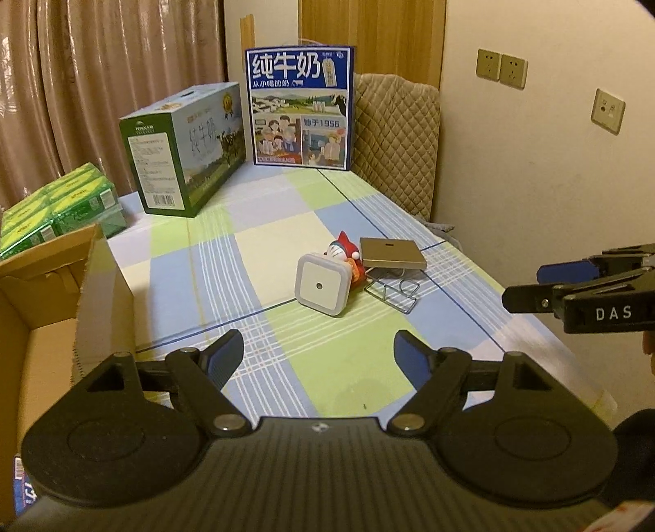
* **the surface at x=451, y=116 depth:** 868 mm
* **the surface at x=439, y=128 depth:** 858 mm
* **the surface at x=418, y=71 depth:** 781 mm
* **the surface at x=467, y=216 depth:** 962 mm
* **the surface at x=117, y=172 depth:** 1232 mm
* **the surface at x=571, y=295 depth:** 120 mm
